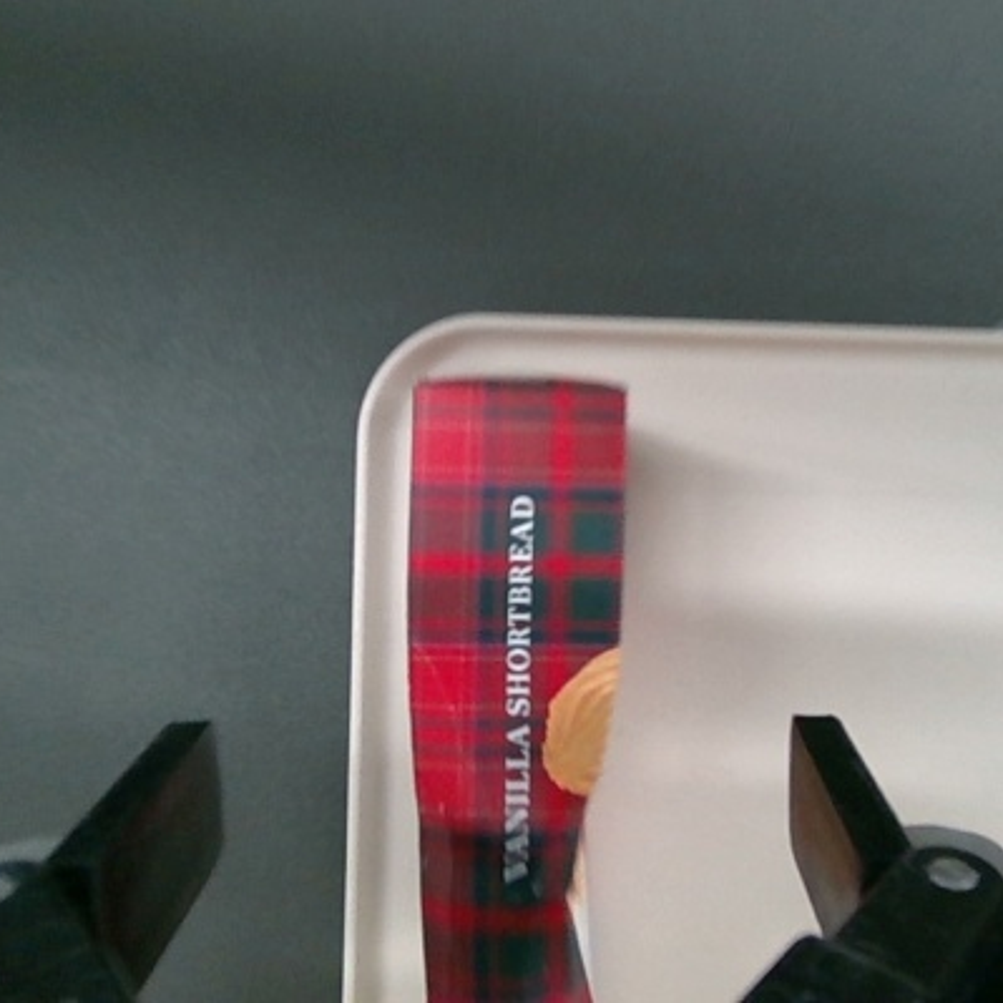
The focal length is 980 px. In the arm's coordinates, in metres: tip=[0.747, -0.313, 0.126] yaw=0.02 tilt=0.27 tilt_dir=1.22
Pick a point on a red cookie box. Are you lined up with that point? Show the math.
Red cookie box: at (519, 652)
Going straight down, the gripper lands at: (496, 712)
Gap right in the picture ~ 0.004 m
Gap up in the picture ~ 0.011 m
Picture right, in the arm's axes = (cos(yaw), sin(yaw)) = (cos(0.02), sin(0.02)) = (1.000, 0.020)
Picture up, in the arm's axes = (-sin(yaw), cos(yaw)) = (-0.020, 1.000)
Move = gap right * picture right + gap up * picture up = 0.004 * (1.000, 0.020) + 0.011 * (-0.020, 1.000) = (0.004, 0.011) m
New position = tip + move = (0.747, -0.313) + (0.004, 0.011) = (0.751, -0.302) m
Distance to move = sqrt(0.004**2 + 0.011**2) = 0.012 m
Lined up (within 0.02 m)? 0.012 < 0.02, so yes
